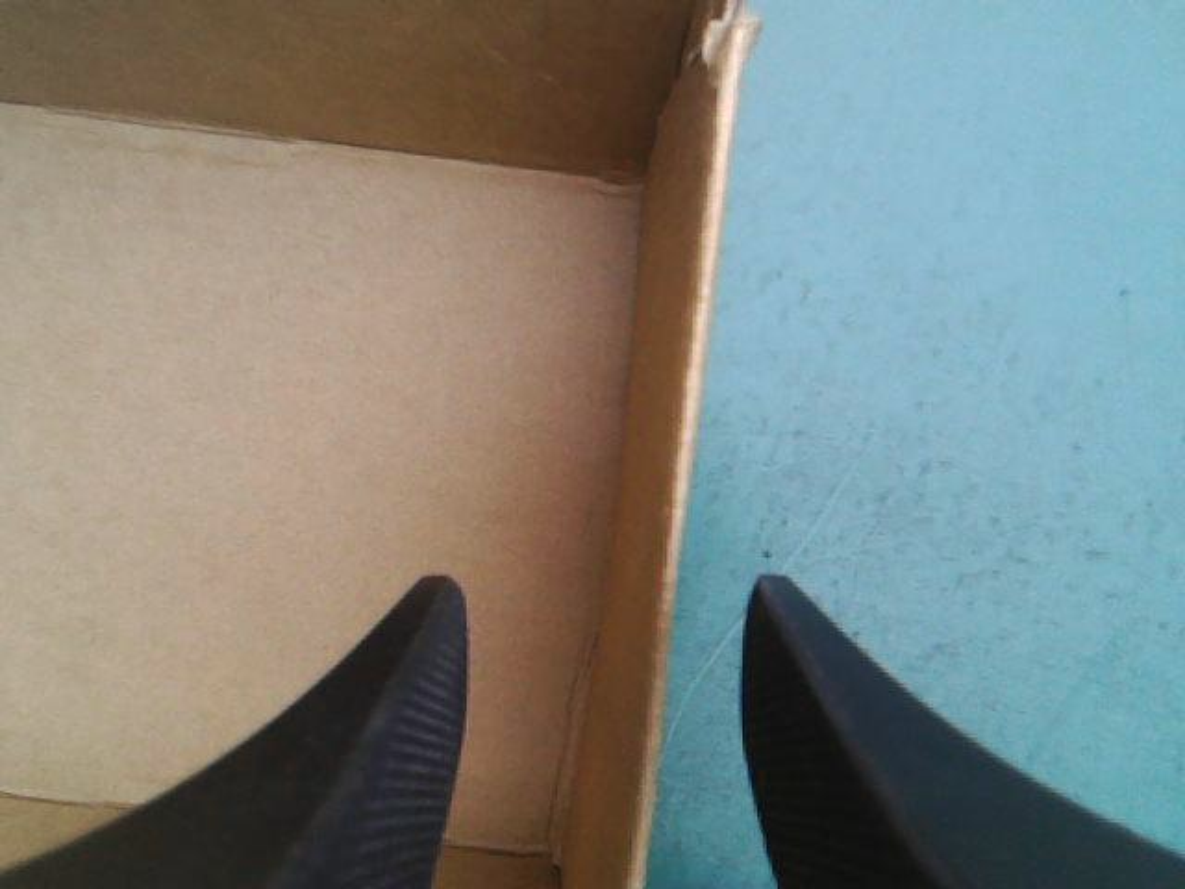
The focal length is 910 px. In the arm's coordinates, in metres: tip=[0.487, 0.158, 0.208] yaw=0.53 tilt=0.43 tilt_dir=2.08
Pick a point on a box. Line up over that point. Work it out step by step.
Box: at (356, 269)
Where the gripper would land: (588, 552)
Offset right in the image ≈ -0.062 m
Offset up in the image ≈ 0.072 m
Image right, in the arm's axes = (cos(yaw), sin(yaw)) = (cos(0.53), sin(0.53)) = (0.863, 0.506)
Image up, in the arm's axes = (-sin(yaw), cos(yaw)) = (-0.506, 0.863)
Move = offset right × image right + offset up × image up = -0.062 × (0.863, 0.506) + 0.072 × (-0.506, 0.863) = (-0.090, 0.031) m
Goal = tip + move = (0.487, 0.158) + (-0.090, 0.031) = (0.397, 0.189) m
Length of the move = √((-0.090)² + 0.031²) = 0.095 m
Lined up already (within 0.02 m)? 0.095 ≥ 0.02, so no
